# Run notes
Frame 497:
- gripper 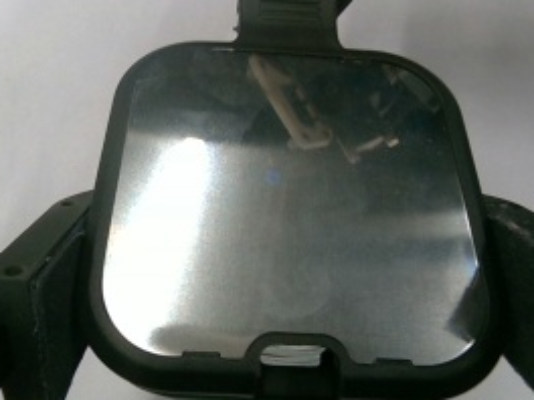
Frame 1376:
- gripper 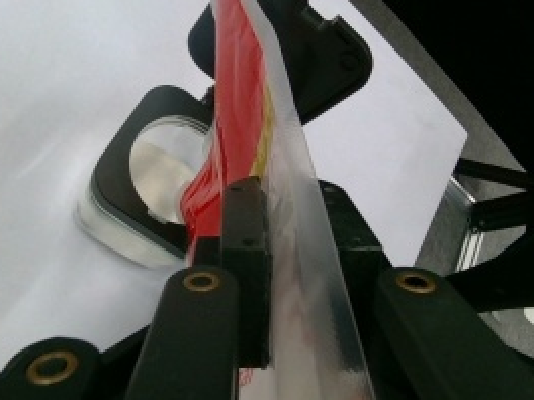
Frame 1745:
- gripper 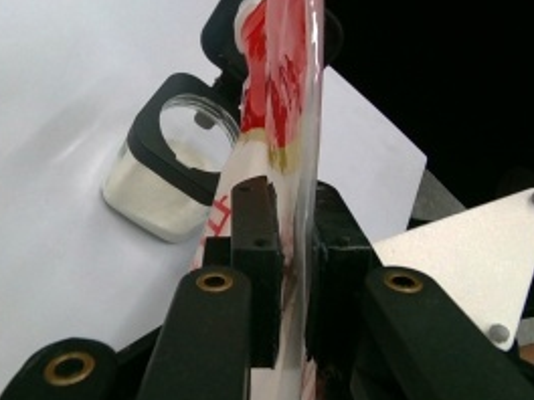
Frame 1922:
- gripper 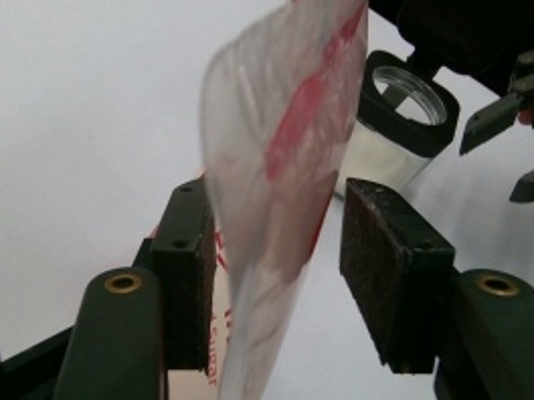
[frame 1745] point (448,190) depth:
158.2 cm
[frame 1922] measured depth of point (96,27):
34.1 cm
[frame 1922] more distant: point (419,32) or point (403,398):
Point (419,32)
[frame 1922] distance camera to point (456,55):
31.7 cm
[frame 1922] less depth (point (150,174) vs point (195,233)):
Point (195,233)
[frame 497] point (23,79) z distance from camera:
19.4 cm
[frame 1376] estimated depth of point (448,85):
149.9 cm
